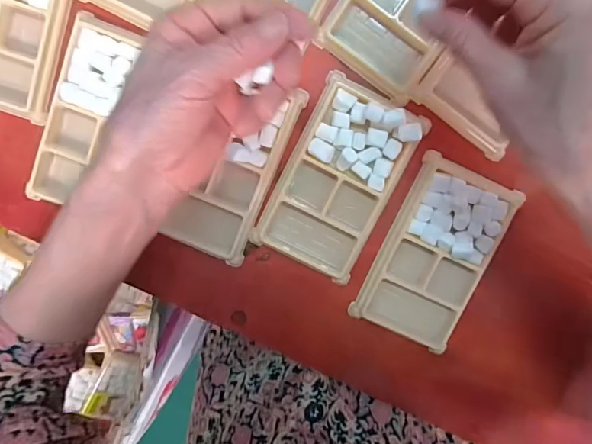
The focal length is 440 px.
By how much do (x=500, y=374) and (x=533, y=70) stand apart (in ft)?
0.812

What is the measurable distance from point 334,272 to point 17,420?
21.5cm

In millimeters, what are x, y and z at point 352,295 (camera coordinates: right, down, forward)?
(46, 56, 336)

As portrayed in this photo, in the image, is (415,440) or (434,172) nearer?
(434,172)

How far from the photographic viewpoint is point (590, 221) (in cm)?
18.7

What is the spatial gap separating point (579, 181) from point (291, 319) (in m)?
0.227

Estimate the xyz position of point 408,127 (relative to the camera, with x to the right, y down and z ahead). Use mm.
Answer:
(79, -66, 292)

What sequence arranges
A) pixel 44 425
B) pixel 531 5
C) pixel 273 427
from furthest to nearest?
pixel 273 427, pixel 44 425, pixel 531 5

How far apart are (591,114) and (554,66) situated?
0.026 metres

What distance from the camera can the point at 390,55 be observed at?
305 millimetres

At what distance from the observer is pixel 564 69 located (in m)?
0.164

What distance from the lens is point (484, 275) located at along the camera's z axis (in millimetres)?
320

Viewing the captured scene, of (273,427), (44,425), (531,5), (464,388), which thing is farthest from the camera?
(273,427)

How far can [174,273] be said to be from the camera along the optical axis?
0.351 metres

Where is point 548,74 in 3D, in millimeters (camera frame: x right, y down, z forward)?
(105, -61, 169)

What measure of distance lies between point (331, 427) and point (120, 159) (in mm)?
260

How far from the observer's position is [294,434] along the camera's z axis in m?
0.356

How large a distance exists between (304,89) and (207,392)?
0.304 meters

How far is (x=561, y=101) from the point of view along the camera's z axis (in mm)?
168

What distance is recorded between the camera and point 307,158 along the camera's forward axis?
0.311 metres

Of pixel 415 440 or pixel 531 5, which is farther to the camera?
pixel 415 440

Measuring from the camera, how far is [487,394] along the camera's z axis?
0.339 meters

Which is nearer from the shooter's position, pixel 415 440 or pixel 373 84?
pixel 373 84
